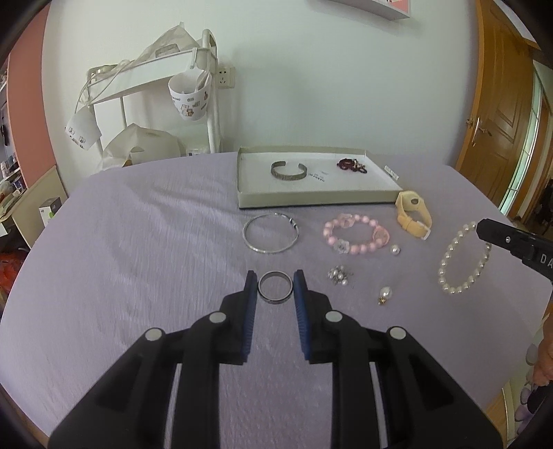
Could you tell me how far apart pixel (415, 196) and pixel (118, 349) really are? Use a full sentence.
Answer: The distance from pixel (415, 196) to pixel (118, 349) is 438 mm.
Check whether the distance from the camera to pixel (275, 190) is below 140 mm. (yes/no)
Answer: No.
distance pixel (359, 198) and pixel (235, 238)
Use a full sentence.
Answer: A straight line from pixel (359, 198) to pixel (235, 238) would be 196 mm long.
What is the distance between the camera and pixel (415, 196)? Use a full sentence.
Answer: In camera coordinates, pixel (415, 196) has a depth of 288 mm.
Find the distance between pixel (359, 198) and the camera. Use a full sentence.
Answer: The camera sees pixel (359, 198) at a depth of 309 mm.
Let me check the distance from pixel (275, 190) to pixel (249, 135). Use a full sentence.
Answer: Taking depth into account, pixel (275, 190) and pixel (249, 135) are 545 mm apart.
I need to know: is pixel (235, 238) nearer the camera than pixel (118, 349) is? (yes/no)
Answer: No.
Which sits in front relative to the camera, pixel (249, 135) or pixel (169, 234)? Use a full sentence.
Answer: From the camera's viewpoint, the closer of pixel (249, 135) and pixel (169, 234) is pixel (169, 234).
